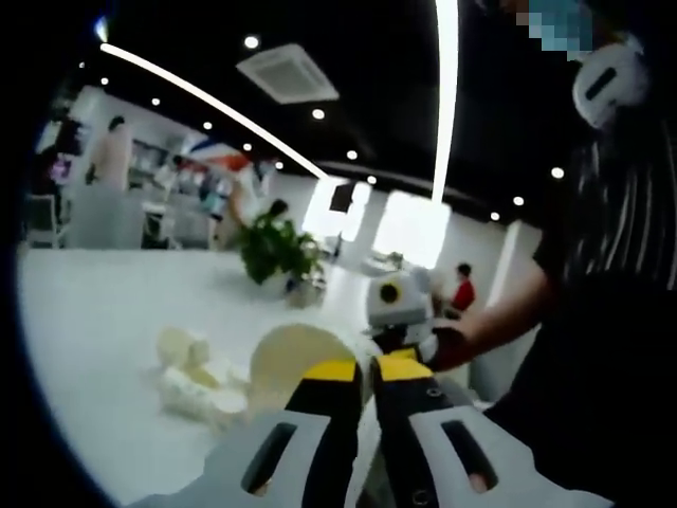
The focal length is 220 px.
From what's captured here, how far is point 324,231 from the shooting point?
17.728 ft

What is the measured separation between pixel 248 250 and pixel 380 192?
5056 millimetres

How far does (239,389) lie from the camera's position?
0.25m

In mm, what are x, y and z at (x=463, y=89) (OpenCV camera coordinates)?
(1072, -1799, 1677)

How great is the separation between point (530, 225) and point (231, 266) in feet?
17.80

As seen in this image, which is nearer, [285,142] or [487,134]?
[487,134]

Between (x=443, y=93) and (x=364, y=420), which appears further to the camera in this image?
(x=443, y=93)

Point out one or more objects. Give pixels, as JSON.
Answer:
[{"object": "paper cup", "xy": [291, 360]}]

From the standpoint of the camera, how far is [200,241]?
2012 mm

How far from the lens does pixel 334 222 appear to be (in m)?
5.41

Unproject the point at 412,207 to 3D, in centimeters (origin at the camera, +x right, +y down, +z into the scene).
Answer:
(122.3, -128.0, 530.6)

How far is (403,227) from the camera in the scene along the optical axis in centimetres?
527.1

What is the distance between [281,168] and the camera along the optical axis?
581.0cm

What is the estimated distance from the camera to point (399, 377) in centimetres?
8.9

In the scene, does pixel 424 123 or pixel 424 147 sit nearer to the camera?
pixel 424 123

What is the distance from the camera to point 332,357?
10.7 centimetres

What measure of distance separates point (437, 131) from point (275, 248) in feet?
9.90

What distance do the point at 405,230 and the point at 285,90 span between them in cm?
405.1
